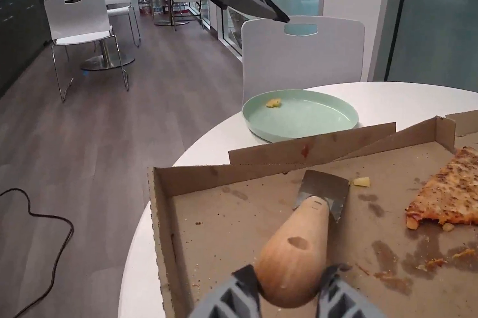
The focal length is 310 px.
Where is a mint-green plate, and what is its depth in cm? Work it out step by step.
Pixel: (309, 112)
Opposite edges: (245, 121), (348, 103)
Span in pixels = √((348 - 245)² + (121 - 103)²) = 105 px
Actual span ≈ 17.9 cm
Depth = focal length × actual span / span in pixels = 310 × 17.9 / 105 = 52.8 cm
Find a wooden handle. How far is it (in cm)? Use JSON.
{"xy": [289, 268], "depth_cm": 10.3}
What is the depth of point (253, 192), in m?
0.359
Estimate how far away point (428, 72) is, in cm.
110.8
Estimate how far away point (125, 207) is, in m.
1.442
